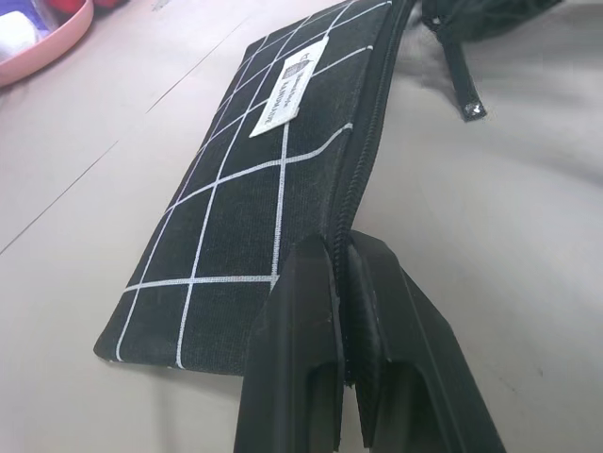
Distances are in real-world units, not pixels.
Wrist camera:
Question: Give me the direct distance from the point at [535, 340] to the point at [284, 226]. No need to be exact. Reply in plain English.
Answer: From the point at [535, 340] to the point at [284, 226] it is 87 mm.

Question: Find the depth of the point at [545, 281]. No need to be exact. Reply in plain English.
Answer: The picture puts the point at [545, 281] at a depth of 127 mm.

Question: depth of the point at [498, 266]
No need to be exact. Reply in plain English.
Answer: From where the picture was taken, the point at [498, 266] is about 134 mm away.

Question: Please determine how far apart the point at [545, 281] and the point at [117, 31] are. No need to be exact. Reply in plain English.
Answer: Straight-line distance, the point at [545, 281] to the point at [117, 31]: 472 mm.

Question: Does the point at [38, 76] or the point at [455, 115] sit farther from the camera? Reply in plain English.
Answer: Of the two, the point at [38, 76] and the point at [455, 115], the farther is the point at [38, 76].

